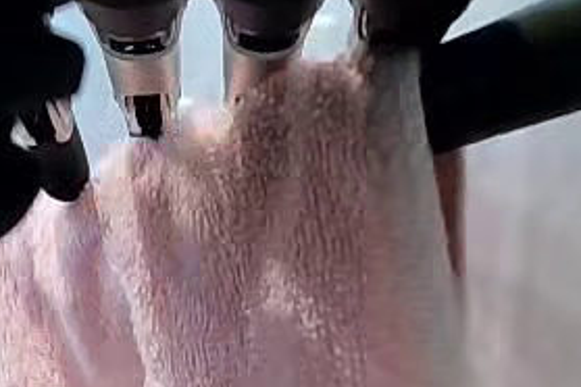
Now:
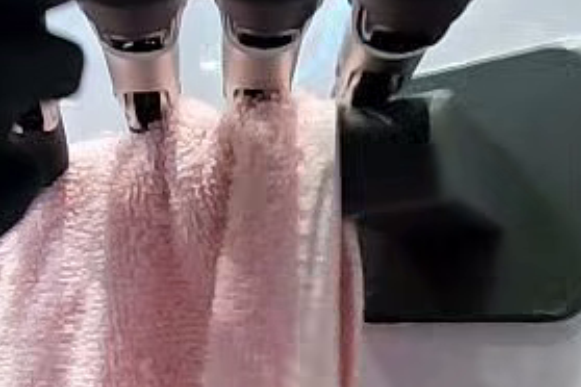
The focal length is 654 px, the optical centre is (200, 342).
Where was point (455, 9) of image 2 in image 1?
on the gripper
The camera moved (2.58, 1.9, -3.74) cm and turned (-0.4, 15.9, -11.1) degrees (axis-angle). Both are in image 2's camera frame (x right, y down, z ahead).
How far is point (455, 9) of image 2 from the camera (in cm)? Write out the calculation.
Match in image 1: it moves with the camera, so can't triangulate
Estimated depth ≈ 11.4 cm
